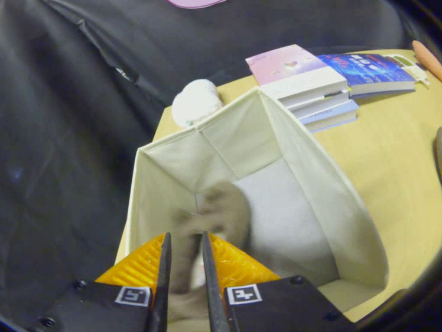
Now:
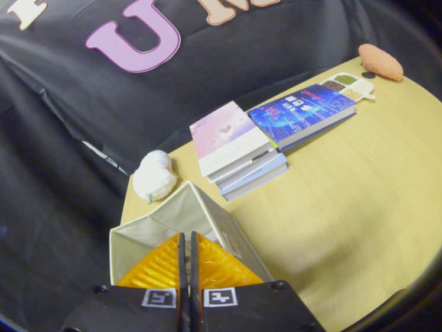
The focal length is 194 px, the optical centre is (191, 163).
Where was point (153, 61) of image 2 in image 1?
[208, 0]
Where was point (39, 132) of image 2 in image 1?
[71, 58]
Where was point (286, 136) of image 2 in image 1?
[359, 83]
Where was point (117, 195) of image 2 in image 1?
[147, 130]
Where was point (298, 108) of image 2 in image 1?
[366, 65]
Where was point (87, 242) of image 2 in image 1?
[103, 180]
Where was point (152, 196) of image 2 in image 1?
[192, 128]
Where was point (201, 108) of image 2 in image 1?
[256, 51]
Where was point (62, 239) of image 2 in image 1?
[75, 173]
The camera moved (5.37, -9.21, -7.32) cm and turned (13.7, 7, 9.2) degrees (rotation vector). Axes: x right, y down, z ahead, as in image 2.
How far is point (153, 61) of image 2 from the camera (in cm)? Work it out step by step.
Match in image 1: (208, 0)
Lens distortion: too large to triangulate
Depth by eye ≈ 61.6 cm
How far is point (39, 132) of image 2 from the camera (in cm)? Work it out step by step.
Match in image 1: (71, 58)
Lens distortion: too large to triangulate
Depth by eye ≈ 59.1 cm
